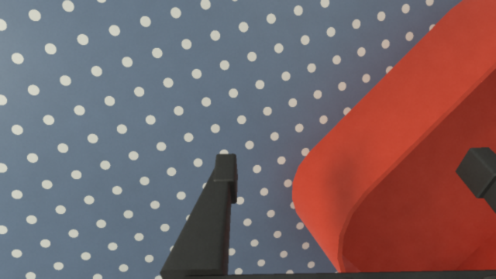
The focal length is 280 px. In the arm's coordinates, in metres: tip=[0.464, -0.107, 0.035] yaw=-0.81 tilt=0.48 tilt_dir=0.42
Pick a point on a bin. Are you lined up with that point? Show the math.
Bin: pixel (426, 183)
Going straight down, the gripper lands at: (290, 129)
Gap right in the image: about 0.103 m
Gap up in the image: about -0.046 m
Image right, in the arm's axes = (cos(yaw), sin(yaw)) = (cos(-0.81), sin(-0.81)) = (0.689, -0.724)
Image up, in the arm's axes = (-sin(yaw), cos(yaw)) = (0.724, 0.689)
Move = gap right * image right + gap up * image up = 0.103 * (0.689, -0.724) + (-0.046) * (0.724, 0.689) = (0.038, -0.106) m
Target = tip + move = (0.464, -0.107) + (0.038, -0.106) = (0.502, -0.213) m
Length of the move = sqrt(0.038^2 + (-0.106)^2) = 0.113 m
Lined up (within 0.02 m)? 0.113 >= 0.02, so no
